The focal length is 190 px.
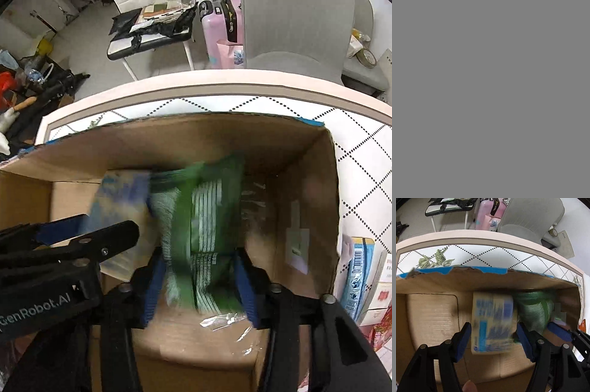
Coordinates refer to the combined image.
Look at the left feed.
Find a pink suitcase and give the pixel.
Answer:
(218, 33)

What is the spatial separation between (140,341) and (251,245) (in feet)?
0.652

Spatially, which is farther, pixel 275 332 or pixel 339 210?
pixel 339 210

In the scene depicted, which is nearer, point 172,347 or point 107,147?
point 107,147

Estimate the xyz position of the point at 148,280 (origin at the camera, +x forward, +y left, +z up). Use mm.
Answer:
(81, 23, -40)

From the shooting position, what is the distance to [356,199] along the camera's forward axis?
0.532ft

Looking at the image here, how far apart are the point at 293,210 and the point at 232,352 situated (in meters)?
0.186

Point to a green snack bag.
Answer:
(209, 229)

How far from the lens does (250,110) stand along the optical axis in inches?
7.92

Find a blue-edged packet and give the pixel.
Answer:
(358, 271)

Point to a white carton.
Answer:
[387,283]

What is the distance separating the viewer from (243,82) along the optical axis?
0.678 ft

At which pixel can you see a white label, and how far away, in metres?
[297, 247], 0.119 metres

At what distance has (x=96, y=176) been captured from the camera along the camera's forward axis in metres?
0.200

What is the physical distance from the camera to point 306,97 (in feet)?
0.617

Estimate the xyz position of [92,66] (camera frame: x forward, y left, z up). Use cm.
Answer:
(123.2, 97.1, 123.1)

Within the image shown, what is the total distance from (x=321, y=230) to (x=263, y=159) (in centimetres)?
6.9

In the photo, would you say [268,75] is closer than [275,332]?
No

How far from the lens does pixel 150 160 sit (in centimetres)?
14.8

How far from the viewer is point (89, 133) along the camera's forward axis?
0.098 metres

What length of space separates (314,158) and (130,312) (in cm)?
12.4

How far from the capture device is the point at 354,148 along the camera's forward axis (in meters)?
0.168

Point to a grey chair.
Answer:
(297,39)
